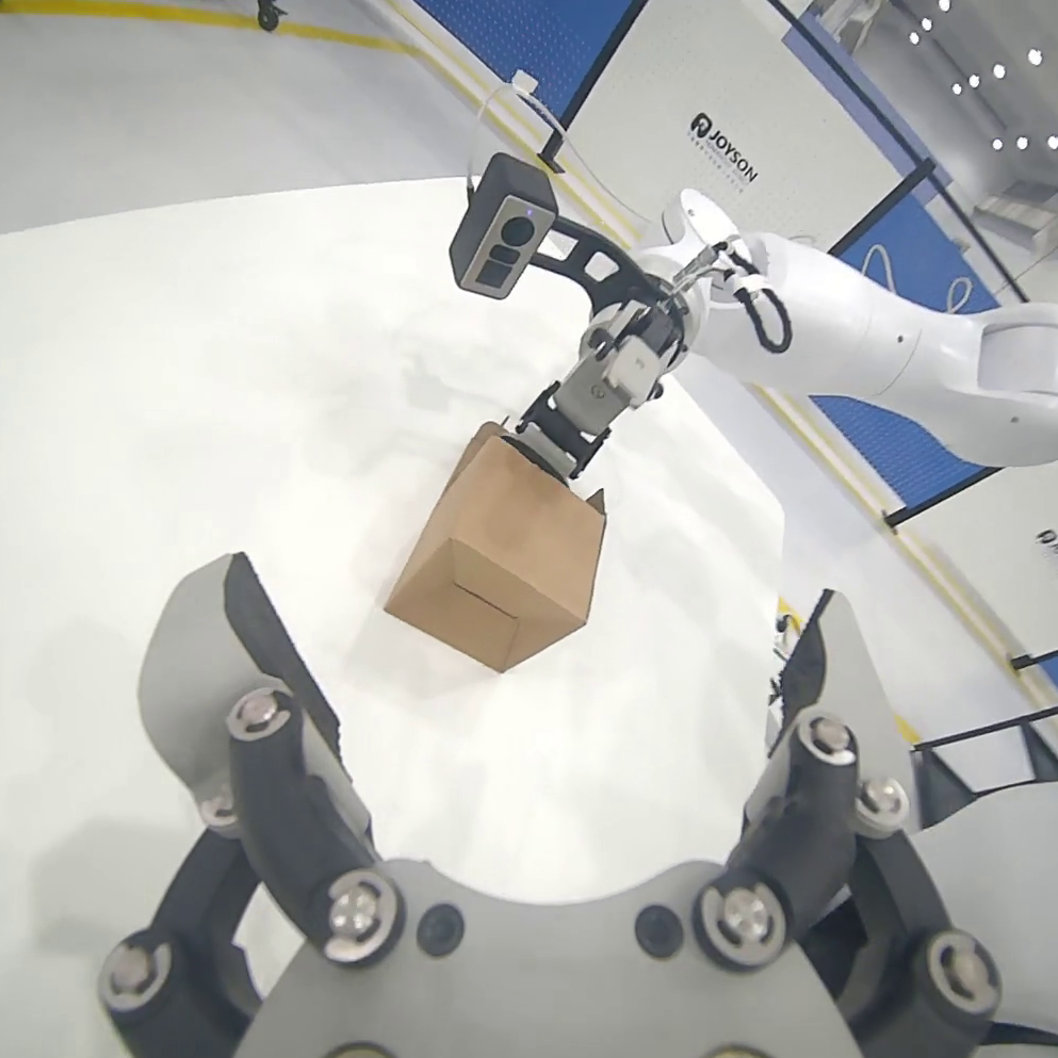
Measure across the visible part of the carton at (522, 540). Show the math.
Actual size: about 13.8 cm
Edge pixels: (463, 652), (568, 455)
Size in the image = sqrt((568 - 463)^2 + (652 - 455)^2) = 223 px
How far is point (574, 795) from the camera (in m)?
0.301
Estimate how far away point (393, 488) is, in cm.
32.1
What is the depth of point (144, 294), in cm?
27.2
